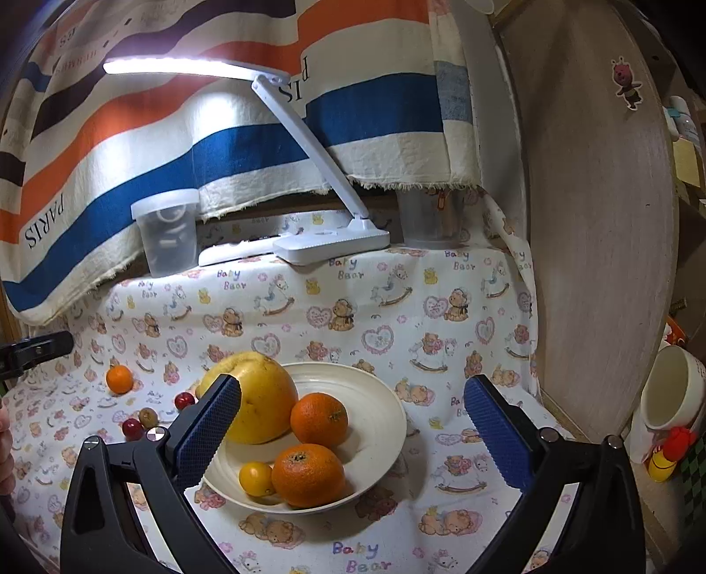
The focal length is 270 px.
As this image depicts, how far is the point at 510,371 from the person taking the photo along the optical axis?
295 mm

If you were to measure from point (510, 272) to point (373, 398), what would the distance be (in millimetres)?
223

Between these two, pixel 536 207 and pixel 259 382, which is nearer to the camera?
pixel 259 382

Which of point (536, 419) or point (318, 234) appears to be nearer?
point (536, 419)

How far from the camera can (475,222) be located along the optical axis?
0.340m

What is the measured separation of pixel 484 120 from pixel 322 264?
0.293 metres

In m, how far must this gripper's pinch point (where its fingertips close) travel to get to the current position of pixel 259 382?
0.108

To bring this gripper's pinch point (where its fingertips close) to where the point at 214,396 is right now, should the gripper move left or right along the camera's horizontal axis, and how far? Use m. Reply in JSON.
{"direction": "left", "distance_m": 0.052}

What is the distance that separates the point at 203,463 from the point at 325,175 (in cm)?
30.6

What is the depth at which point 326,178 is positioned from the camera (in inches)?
11.90

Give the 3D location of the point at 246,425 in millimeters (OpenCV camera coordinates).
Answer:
(-84, 101, 186)

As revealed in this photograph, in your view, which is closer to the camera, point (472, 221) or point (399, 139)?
point (399, 139)

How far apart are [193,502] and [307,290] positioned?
0.242m

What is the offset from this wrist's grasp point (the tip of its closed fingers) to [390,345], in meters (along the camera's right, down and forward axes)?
(0.041, 0.016, 0.171)

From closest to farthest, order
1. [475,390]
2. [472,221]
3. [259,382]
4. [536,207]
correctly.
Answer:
[475,390] < [259,382] < [536,207] < [472,221]

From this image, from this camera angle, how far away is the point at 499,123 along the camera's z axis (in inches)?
10.42

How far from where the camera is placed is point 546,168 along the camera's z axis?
21.8cm

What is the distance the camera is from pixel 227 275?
286mm

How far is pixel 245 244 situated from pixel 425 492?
341 millimetres

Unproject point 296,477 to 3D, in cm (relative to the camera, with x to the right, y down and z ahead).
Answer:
(-3.6, 11.4, 14.1)

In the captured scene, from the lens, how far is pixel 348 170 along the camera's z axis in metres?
0.281

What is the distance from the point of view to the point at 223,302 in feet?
0.950

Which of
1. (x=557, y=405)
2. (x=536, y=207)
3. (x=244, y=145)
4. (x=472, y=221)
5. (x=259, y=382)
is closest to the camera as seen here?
(x=259, y=382)

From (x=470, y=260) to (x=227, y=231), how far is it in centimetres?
35.3

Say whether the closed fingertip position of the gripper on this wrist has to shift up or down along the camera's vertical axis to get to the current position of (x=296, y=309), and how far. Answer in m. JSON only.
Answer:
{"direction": "up", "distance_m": 0.024}

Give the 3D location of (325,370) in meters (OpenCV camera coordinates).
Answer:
(-0.031, 0.082, 0.299)

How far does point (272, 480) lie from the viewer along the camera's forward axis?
0.486ft
